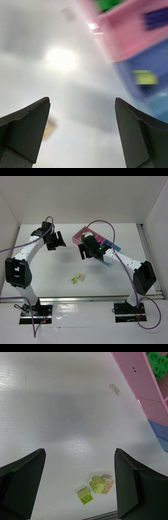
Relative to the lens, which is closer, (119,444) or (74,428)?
(74,428)

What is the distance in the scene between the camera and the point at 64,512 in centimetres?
37.4

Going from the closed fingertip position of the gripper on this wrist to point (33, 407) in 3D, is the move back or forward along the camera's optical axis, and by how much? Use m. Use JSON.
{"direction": "forward", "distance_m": 0.093}

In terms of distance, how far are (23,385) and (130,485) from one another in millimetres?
220

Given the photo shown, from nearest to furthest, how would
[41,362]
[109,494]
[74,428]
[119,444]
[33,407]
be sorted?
[41,362] < [33,407] < [74,428] < [119,444] < [109,494]

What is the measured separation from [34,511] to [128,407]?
13.37 inches

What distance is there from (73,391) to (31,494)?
19.9 cm

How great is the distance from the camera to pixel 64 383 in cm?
24.8

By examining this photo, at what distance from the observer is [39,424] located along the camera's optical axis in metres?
0.257

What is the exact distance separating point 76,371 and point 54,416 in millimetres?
92

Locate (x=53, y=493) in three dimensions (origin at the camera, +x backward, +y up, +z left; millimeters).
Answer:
(-334, -142, 75)

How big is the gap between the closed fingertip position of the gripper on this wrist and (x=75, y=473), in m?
0.201

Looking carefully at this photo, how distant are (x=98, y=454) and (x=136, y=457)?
13.1 centimetres

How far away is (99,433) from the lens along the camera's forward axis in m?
0.319

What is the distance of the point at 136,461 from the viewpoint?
103 mm

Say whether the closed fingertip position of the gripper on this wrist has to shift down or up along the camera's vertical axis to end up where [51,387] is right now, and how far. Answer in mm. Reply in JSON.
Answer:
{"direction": "up", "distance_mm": 104}

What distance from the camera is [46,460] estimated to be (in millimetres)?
291

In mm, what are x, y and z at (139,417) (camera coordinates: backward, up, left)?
(-346, 46, -139)

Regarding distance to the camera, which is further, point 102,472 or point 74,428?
point 102,472

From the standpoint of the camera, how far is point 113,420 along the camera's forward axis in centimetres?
32.0

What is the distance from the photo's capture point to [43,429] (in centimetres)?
26.5

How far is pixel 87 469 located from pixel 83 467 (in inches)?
0.65

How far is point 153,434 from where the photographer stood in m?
0.390

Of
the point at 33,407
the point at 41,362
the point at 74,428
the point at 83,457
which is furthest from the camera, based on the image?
the point at 83,457

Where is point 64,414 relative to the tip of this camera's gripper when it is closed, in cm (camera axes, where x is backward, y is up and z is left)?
(-12.0, 6.0, 2.8)

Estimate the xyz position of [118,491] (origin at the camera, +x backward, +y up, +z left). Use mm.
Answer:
(-119, -49, -30)

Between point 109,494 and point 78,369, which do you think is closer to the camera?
point 78,369
